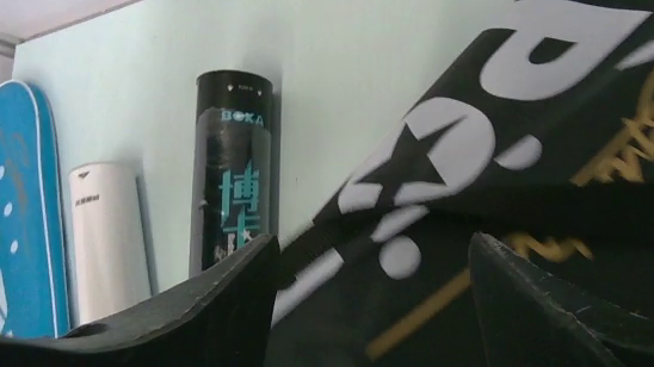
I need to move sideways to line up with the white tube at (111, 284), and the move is 0.260 metres to the left.
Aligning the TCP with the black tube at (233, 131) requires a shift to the left.
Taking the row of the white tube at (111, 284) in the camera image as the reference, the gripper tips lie above it.
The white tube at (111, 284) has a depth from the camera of 0.463 metres.
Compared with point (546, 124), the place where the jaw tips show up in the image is lower.
